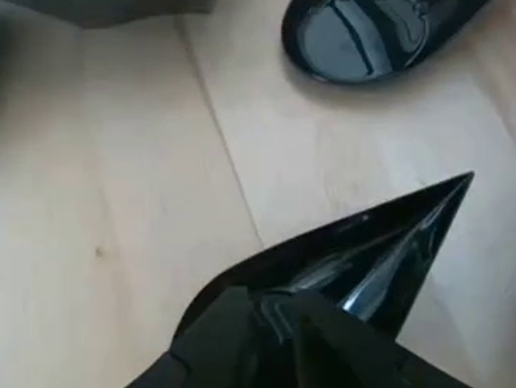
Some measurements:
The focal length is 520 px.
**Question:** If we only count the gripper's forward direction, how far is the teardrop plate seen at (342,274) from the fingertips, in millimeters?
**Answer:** 23 mm forward.

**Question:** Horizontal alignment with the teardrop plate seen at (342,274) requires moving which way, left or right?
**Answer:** I'd say right.

